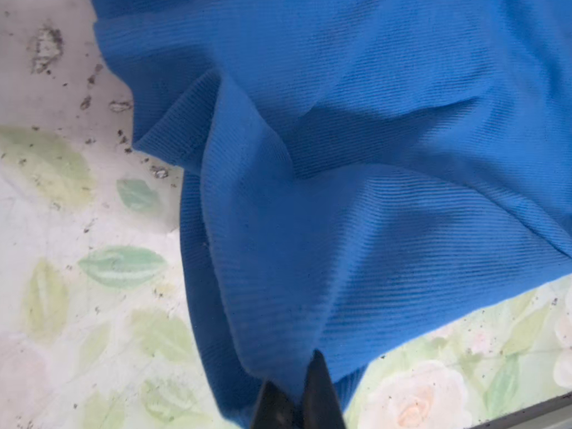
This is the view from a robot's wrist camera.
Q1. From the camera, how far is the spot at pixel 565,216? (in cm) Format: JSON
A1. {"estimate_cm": 24}

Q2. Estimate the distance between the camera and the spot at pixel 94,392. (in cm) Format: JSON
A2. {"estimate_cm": 20}

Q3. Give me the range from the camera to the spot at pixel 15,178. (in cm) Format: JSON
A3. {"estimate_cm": 16}

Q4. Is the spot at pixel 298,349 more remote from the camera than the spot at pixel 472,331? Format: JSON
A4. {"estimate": false}

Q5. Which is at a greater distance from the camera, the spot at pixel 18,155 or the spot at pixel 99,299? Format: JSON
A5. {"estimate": "spot at pixel 99,299"}

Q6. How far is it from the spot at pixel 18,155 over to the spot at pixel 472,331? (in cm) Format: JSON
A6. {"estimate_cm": 28}

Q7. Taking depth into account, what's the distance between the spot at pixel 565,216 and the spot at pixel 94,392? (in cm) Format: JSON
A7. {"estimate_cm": 29}

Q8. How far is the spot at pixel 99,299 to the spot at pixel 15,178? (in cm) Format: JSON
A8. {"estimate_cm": 6}

